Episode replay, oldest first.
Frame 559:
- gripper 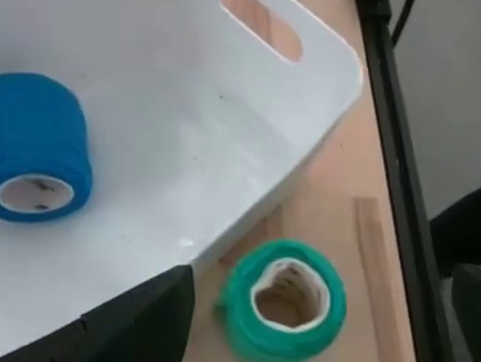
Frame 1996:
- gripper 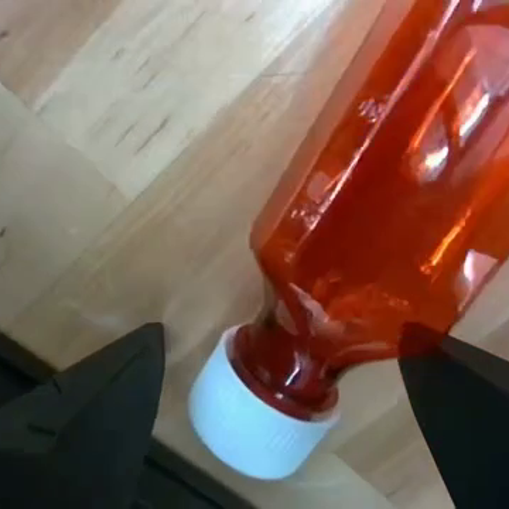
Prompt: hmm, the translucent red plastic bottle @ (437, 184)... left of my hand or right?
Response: Right

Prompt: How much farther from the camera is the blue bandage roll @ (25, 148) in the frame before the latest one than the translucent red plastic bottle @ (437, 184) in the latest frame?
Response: 92 millimetres

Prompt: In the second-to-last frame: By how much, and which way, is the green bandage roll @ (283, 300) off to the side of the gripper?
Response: 12 millimetres left

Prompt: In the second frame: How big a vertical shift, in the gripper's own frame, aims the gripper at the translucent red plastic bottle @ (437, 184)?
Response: 39 millimetres up

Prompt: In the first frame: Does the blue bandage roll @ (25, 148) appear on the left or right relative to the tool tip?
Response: Left

